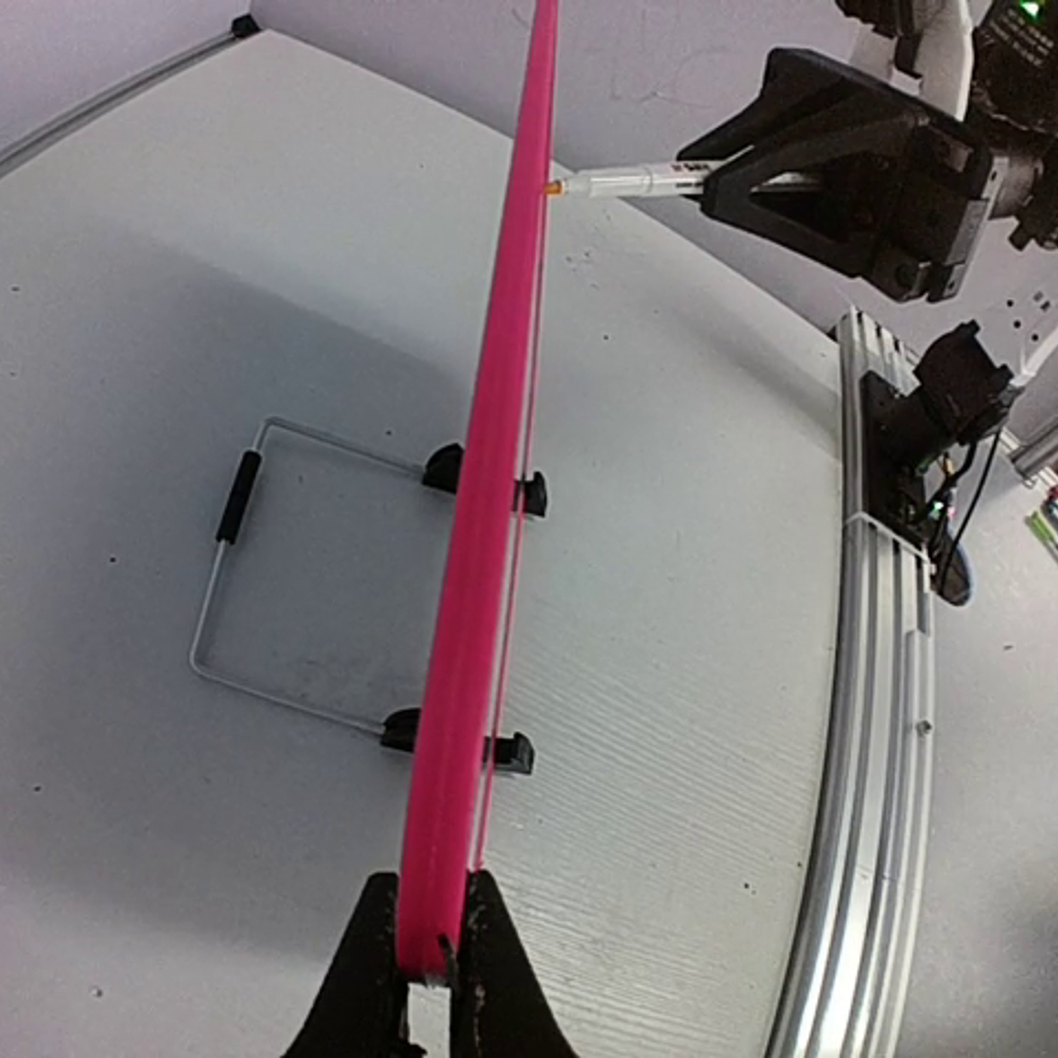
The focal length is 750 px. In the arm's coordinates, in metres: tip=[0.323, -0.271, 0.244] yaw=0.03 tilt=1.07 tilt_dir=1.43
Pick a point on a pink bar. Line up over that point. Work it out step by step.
Pink bar: at (479, 556)
Spot straight below the gripper: (267, 938)
Error right in the image: about -0.008 m, ignoring height (the point only appears right of the landing spot because of the viewpoint)
Error up in the image: about 0.031 m
Image right, in the arm's axes = (cos(yaw), sin(yaw)) = (cos(0.03), sin(0.03)) = (1.000, 0.030)
Image up, in the arm's axes = (-sin(yaw), cos(yaw)) = (-0.030, 1.000)
Move = error right * image right + error up * image up = -0.008 * (1.000, 0.030) + 0.031 * (-0.030, 1.000) = (-0.009, 0.031) m
Target = tip + move = (0.323, -0.271) + (-0.009, 0.031) = (0.314, -0.240) m
Length of the move = sqrt((-0.009)^2 + 0.031^2) = 0.032 m
Lined up before the move (within 0.02 m)? 0.032 >= 0.02, so no
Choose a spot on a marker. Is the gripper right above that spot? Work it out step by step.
Marker: at (673, 177)
Spot straight below the gripper: (267, 938)
Error right in the image: about 0.064 m
Error up in the image: about 0.182 m
Image right, in the arm's axes = (cos(yaw), sin(yaw)) = (cos(0.03), sin(0.03)) = (1.000, 0.030)
Image up, in the arm's axes = (-sin(yaw), cos(yaw)) = (-0.030, 1.000)
Move = error right * image right + error up * image up = 0.064 * (1.000, 0.030) + 0.182 * (-0.030, 1.000) = (0.059, 0.184) m
Target = tip + move = (0.323, -0.271) + (0.059, 0.184) = (0.382, -0.087) m
Length of the move = sqrt(0.059^2 + 0.184^2) = 0.193 m
Lined up (within 0.02 m)? 0.193 >= 0.02, so no
